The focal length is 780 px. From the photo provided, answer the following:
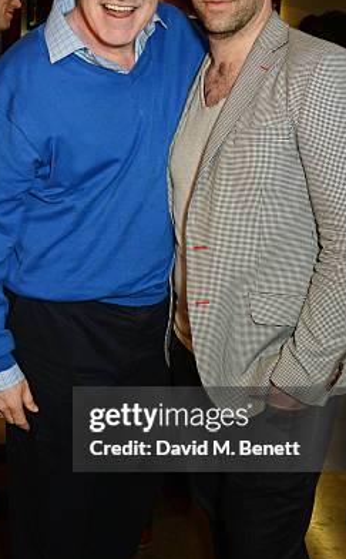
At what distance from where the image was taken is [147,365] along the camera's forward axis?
1.75 m

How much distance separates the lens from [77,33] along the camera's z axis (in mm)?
1499

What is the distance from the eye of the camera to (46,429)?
1.65 m

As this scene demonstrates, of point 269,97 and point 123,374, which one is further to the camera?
point 123,374

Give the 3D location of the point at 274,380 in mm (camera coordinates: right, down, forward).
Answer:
(184, 183, 1416)

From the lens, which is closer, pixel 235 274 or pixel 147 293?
pixel 235 274

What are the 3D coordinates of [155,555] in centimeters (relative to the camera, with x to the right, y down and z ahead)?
(-5, 82, 229)

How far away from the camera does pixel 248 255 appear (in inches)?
54.4

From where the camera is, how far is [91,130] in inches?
57.7

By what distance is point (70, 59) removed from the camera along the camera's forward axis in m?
1.47

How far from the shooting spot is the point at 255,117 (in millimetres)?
1332

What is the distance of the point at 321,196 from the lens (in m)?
1.31

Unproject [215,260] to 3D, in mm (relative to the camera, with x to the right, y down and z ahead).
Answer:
(77, -35, 1401)

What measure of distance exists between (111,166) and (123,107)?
0.11 meters

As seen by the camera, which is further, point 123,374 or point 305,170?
point 123,374

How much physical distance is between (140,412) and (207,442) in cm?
20

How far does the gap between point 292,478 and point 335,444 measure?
5.44ft

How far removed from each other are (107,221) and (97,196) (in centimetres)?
6

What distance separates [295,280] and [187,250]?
8.1 inches

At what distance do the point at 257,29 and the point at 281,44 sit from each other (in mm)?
77

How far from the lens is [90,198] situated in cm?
151
